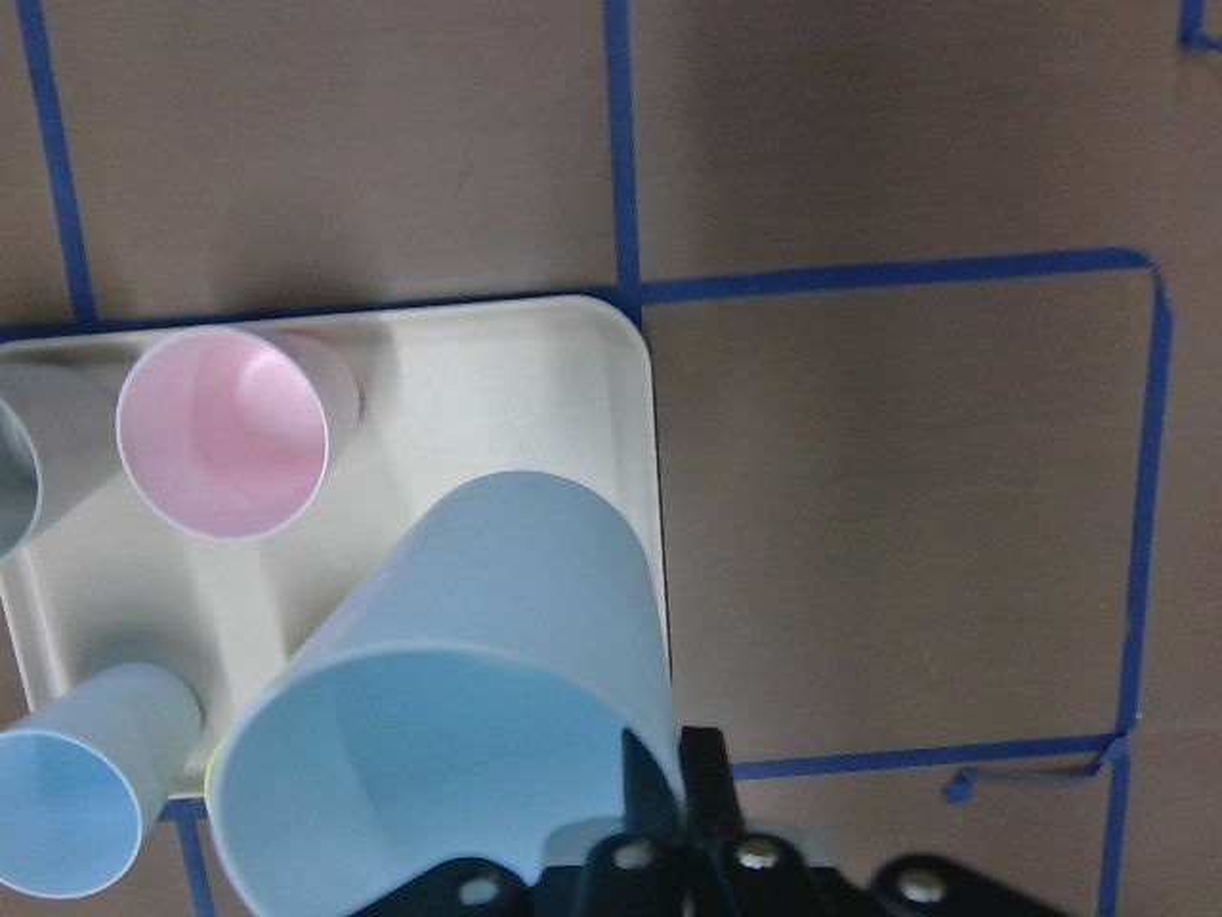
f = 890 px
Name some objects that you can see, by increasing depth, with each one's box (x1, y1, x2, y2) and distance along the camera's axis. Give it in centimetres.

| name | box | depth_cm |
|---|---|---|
| gray cup | [0, 363, 118, 560] | 33.9 |
| pink cup | [116, 327, 359, 541] | 37.7 |
| white tray | [0, 296, 666, 797] | 40.1 |

